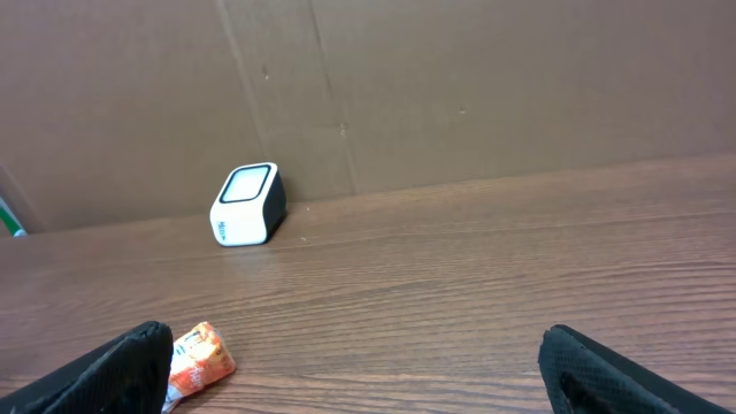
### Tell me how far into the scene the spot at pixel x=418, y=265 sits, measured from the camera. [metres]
roughly 0.437 metres

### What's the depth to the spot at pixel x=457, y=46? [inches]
roughly 21.0 inches

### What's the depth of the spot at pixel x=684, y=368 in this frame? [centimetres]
roughly 26.1 centimetres

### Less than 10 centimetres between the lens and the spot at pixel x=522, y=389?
no

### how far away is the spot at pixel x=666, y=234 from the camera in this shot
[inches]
roughly 15.5 inches

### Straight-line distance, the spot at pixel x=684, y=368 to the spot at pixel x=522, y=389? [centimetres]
roughly 11.2 centimetres

